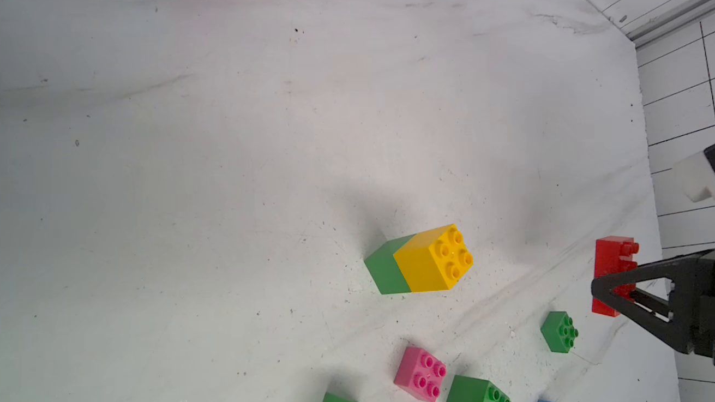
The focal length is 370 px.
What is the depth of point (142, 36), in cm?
23.2
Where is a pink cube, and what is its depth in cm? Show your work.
Pixel: (421, 372)
Endpoints: (400, 366), (442, 381)
Size in pixels = √((442 − 400)² + (381 − 366)²) = 45 px
Actual size ≈ 3.7 cm
Depth = focal length × actual size / size in pixels = 370 × 3.7 / 45 = 30.4 cm
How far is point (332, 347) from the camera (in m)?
0.28
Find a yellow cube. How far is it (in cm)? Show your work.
Pixel: (432, 259)
Endpoints: (403, 276), (464, 245)
Size in pixels = √((464 − 403)² + (276 − 245)²) = 68 px
Actual size ≈ 4.7 cm
Depth = focal length × actual size / size in pixels = 370 × 4.7 / 68 = 25.6 cm
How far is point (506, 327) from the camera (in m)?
0.39
